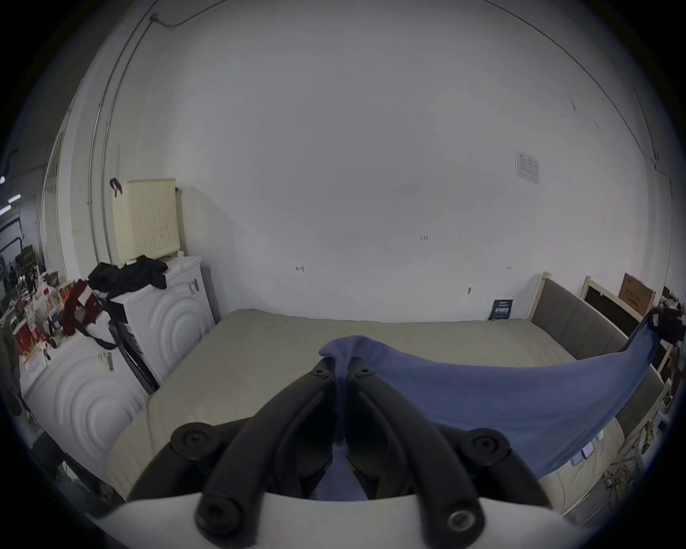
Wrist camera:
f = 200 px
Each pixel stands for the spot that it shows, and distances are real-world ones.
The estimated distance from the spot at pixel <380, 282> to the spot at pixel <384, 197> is 440 millimetres.
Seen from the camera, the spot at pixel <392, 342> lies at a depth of 904 millimetres.
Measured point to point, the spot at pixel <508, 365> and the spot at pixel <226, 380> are 1205 millimetres apart.
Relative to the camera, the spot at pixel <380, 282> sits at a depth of 1065 millimetres.
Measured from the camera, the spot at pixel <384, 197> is 913 millimetres away.
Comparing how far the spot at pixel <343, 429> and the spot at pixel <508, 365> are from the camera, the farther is the spot at pixel <508, 365>.
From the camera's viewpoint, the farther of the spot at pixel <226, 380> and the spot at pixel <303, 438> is the spot at pixel <226, 380>.
